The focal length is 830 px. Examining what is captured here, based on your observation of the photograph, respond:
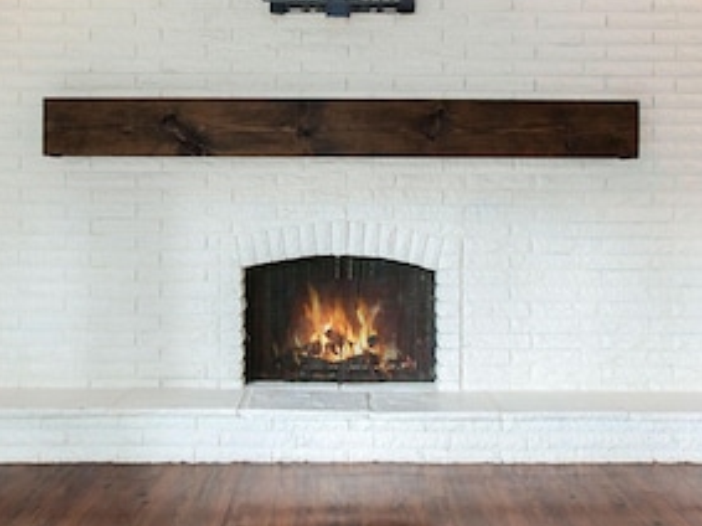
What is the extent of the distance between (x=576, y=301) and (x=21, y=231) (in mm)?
2382

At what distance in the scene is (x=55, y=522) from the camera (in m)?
2.86

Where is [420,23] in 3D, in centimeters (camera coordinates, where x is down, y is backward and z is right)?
(-102, -343, 30)

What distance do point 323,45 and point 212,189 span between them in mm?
778

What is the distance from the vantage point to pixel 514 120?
3395 mm

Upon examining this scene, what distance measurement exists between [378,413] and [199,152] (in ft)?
4.19

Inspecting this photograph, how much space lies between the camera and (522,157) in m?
3.45

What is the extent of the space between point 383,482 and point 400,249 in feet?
3.10

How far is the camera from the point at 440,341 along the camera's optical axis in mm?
3615

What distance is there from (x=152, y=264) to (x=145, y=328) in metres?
0.27

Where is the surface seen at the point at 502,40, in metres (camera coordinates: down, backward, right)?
(-0.95, -3.44, 0.64)

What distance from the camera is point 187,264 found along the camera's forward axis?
3564 millimetres

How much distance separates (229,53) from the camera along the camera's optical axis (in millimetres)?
3451

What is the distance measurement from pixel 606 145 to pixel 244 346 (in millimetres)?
1747

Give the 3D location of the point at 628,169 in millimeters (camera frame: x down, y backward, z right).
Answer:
(-405, -3520, 1186)

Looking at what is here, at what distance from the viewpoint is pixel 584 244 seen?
355 centimetres

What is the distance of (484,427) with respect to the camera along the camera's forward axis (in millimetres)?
3355

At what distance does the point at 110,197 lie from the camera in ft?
11.6
